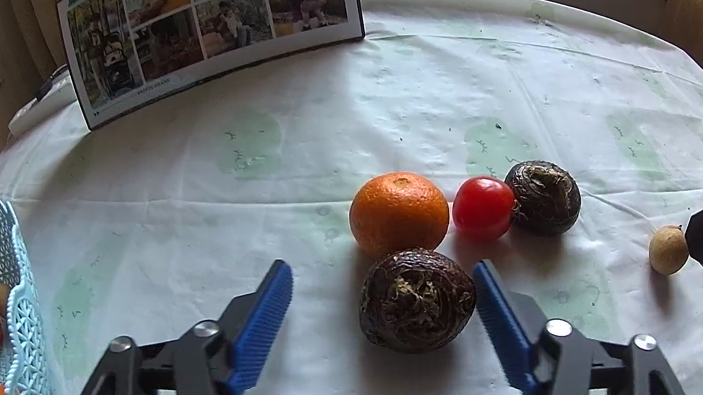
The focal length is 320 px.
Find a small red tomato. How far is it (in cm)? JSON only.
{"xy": [483, 208], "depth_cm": 12.9}
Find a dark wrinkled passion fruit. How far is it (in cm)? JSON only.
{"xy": [417, 299], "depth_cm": 9.5}
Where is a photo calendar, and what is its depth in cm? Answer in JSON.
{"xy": [212, 5], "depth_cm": 21.5}
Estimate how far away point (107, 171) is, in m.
0.18
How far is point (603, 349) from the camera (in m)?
0.06
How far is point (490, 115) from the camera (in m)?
0.20
